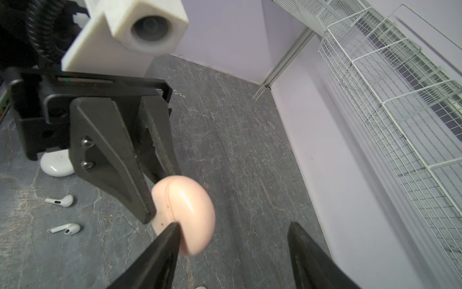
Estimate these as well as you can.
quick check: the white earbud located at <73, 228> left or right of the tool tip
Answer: From what I can see, left.
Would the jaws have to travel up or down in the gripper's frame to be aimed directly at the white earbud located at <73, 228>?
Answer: It's down in the gripper's frame.
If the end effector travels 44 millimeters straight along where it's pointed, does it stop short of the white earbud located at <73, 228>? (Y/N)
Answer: Y
